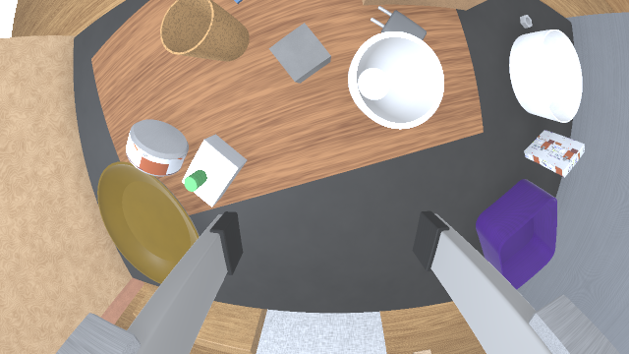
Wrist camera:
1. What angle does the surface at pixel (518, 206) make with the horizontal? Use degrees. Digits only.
90
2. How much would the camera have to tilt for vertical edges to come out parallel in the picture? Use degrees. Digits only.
68
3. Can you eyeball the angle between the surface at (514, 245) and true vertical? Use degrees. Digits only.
90
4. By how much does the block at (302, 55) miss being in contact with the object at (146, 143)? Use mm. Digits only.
158
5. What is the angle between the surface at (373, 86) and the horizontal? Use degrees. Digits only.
0
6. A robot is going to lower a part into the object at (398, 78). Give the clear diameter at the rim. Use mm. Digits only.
66
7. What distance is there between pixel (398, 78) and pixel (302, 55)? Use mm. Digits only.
105
